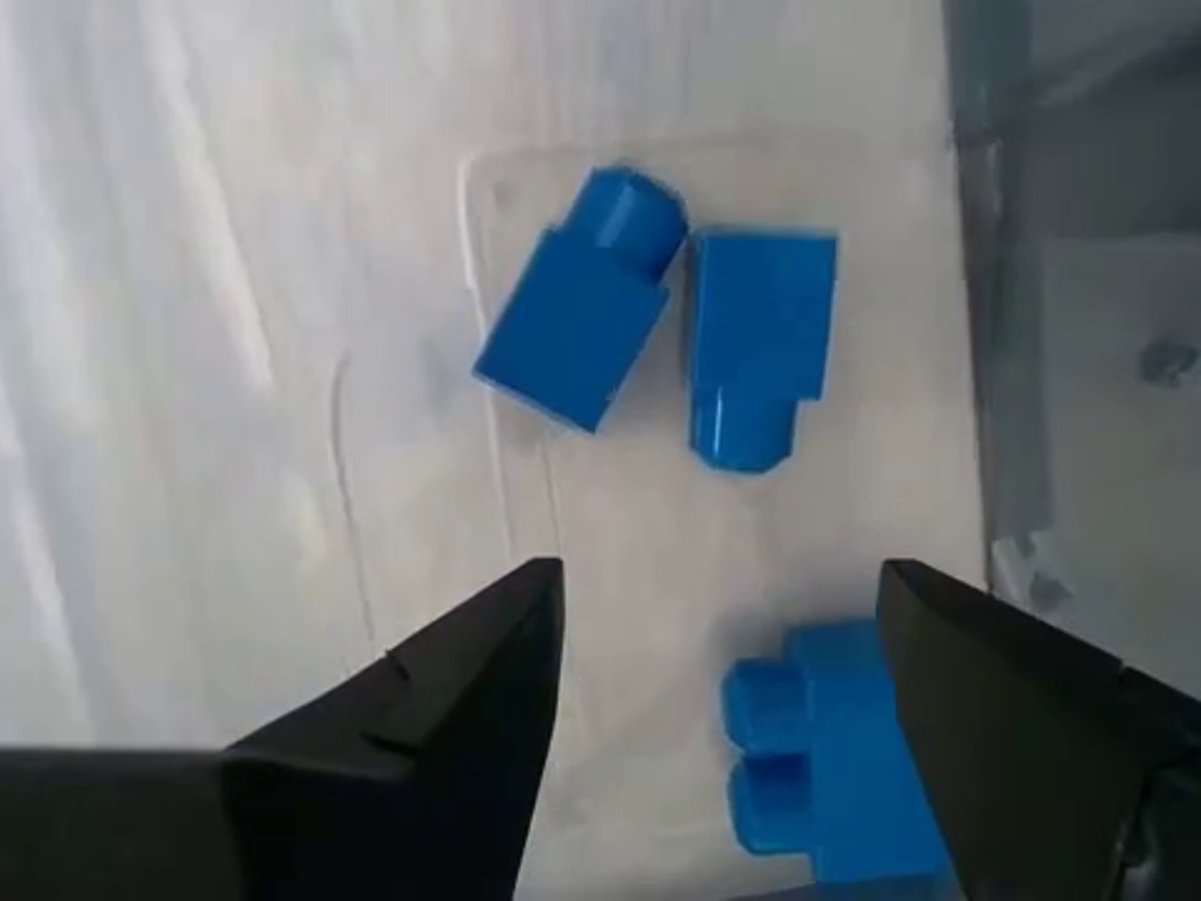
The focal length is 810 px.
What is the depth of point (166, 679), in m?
0.23
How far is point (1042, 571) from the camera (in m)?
0.24
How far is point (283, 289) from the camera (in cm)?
21.2
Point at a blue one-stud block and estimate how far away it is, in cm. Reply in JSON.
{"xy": [584, 304], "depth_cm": 18.5}
